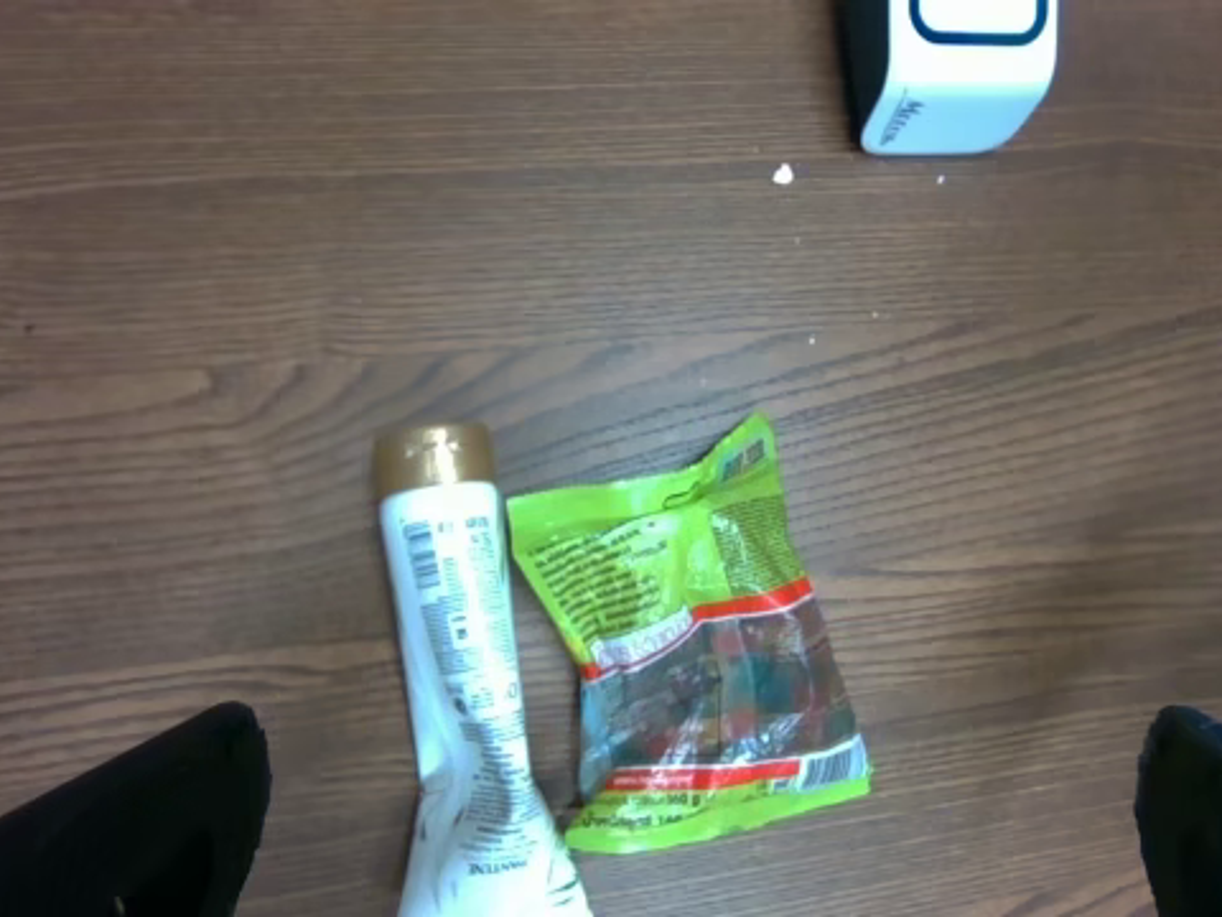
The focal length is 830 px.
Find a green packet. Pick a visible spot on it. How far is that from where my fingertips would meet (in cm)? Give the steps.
Where the fingertips would meet: at (683, 754), depth: about 9.5 cm
Green packet: at (724, 750), depth: about 34.0 cm
Forward = object depth - fingertip depth = 34.0 - 9.5 = 24.5 cm
Right of the fingertips: about 1.4 cm
Down from the fingertips: about 8.5 cm
Total distance = sqrt(forward^2 + right^2 + down^2) = sqrt(24.5^2 + 1.4^2 + 8.5^2) = 26.0 cm
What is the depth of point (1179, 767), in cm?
8.3
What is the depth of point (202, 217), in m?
0.367
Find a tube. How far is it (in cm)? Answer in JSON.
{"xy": [492, 867], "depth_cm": 30.5}
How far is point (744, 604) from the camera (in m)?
0.345
